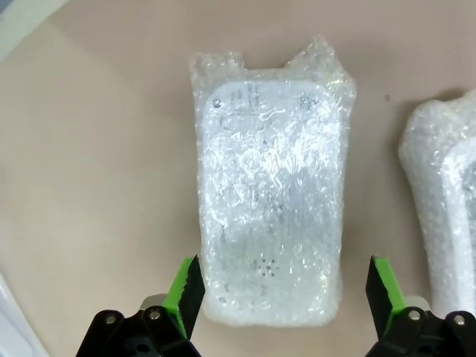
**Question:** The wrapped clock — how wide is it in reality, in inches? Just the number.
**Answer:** 3.0

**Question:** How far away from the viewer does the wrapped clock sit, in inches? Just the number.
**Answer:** 6.0

